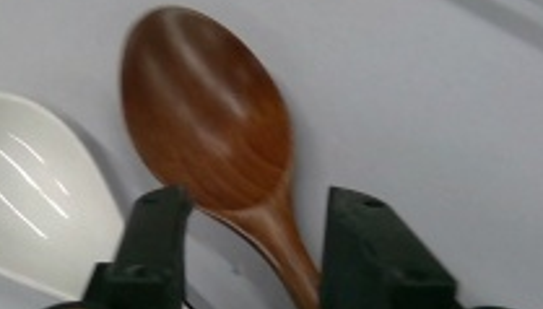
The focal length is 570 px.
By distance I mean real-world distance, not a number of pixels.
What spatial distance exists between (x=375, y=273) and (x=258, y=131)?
3.21 inches

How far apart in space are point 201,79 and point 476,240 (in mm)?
83

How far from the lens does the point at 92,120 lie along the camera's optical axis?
0.541ft

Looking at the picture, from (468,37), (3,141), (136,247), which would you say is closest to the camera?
(136,247)

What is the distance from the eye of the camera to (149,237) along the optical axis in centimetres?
8.0

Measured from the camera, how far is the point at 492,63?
6.91 inches

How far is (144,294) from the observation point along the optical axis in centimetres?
6.9

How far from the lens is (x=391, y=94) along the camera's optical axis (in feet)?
0.557

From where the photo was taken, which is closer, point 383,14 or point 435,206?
point 435,206

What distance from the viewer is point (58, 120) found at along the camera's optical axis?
0.160 m

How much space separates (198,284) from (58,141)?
2.32 inches

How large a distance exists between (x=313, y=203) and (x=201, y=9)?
7.8 centimetres

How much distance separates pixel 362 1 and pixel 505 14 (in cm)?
4.3

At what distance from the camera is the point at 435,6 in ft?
0.613

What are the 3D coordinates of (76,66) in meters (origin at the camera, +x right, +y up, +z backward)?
(-0.062, 0.028, -0.175)

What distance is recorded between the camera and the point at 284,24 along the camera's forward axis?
183mm

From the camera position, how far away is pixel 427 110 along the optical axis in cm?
16.7

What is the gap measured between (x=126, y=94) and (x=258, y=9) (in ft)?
0.187

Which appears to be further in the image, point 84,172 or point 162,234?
point 84,172

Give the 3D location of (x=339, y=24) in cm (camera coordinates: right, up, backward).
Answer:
(2.0, 4.0, -18.3)

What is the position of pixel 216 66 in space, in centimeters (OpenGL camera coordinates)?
(-1.6, 2.4, -15.8)

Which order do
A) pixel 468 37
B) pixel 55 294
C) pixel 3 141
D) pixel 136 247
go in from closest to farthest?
pixel 136 247, pixel 55 294, pixel 3 141, pixel 468 37

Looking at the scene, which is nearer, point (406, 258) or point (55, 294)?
point (406, 258)
